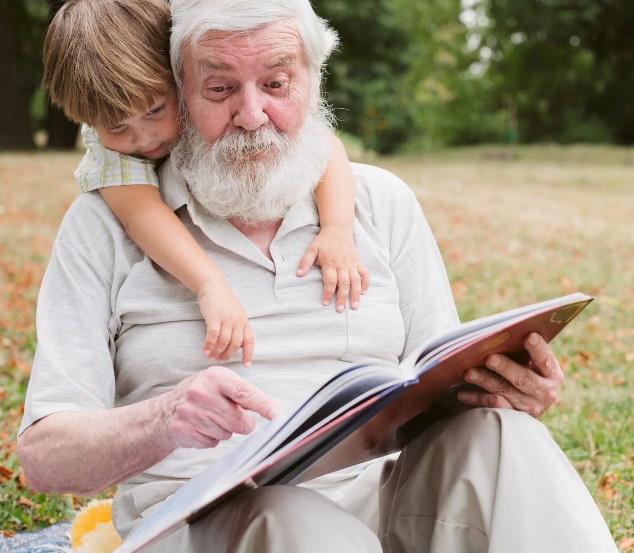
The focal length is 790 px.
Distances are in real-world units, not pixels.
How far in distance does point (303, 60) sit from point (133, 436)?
3.56ft

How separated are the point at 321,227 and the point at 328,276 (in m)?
0.19

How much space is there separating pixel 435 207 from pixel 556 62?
46.6ft

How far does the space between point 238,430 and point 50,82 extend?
113 centimetres

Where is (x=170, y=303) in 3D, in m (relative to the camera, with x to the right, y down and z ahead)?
(-0.37, 0.07, 1.99)

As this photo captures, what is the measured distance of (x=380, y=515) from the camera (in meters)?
1.89

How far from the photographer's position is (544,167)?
14492mm

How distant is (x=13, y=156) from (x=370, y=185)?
41.8 ft

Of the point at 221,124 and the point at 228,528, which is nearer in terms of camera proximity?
the point at 228,528

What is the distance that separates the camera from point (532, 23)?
729 inches

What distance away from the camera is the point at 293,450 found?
1.29m

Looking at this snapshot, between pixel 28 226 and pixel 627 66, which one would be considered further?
pixel 627 66

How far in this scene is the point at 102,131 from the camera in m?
2.04

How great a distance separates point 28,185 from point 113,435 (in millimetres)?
9298

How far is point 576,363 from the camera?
14.8 feet

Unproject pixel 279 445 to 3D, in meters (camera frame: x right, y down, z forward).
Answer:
(-0.06, 0.28, 1.30)

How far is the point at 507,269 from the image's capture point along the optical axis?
6512 mm

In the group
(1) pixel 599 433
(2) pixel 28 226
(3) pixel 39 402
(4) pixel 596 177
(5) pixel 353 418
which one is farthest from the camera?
(4) pixel 596 177

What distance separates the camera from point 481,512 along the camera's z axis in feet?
5.32

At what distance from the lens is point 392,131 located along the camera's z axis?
972 inches

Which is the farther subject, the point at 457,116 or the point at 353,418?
the point at 457,116

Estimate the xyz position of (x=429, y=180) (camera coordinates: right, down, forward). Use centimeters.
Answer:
(177, -152, 1238)

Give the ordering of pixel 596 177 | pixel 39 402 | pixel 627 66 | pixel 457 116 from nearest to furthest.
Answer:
1. pixel 39 402
2. pixel 596 177
3. pixel 627 66
4. pixel 457 116
